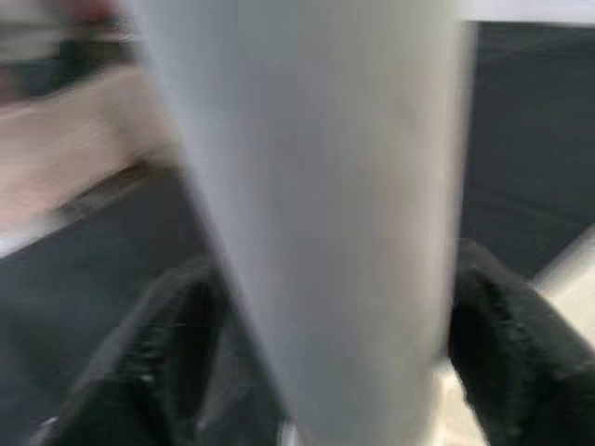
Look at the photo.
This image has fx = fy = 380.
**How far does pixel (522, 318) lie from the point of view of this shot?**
About 6.3 cm.

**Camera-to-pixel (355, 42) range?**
About 4.1 cm.

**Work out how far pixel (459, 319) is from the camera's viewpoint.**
About 7.3 cm.

